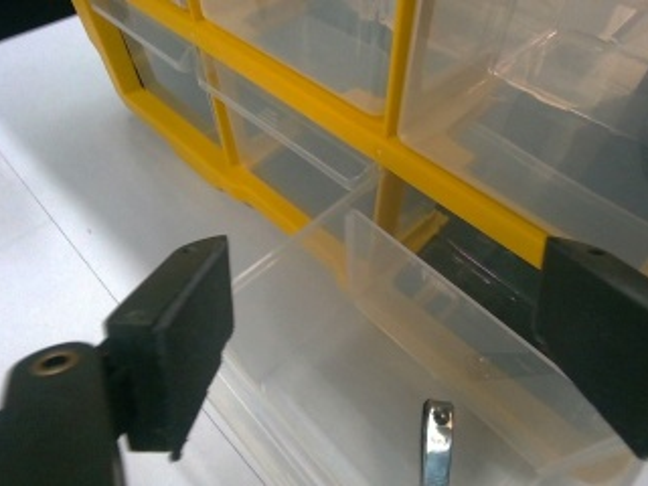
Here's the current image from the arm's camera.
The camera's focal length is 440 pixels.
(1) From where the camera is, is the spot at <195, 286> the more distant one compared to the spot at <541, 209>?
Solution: No.
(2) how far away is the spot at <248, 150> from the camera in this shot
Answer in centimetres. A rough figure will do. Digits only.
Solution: 26
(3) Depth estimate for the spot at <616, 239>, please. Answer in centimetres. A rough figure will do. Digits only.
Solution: 12
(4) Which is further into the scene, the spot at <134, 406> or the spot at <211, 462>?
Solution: spot at <211, 462>
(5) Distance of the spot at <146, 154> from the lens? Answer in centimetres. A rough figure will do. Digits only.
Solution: 33
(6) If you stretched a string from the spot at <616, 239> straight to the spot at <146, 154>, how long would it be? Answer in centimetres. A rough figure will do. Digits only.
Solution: 31
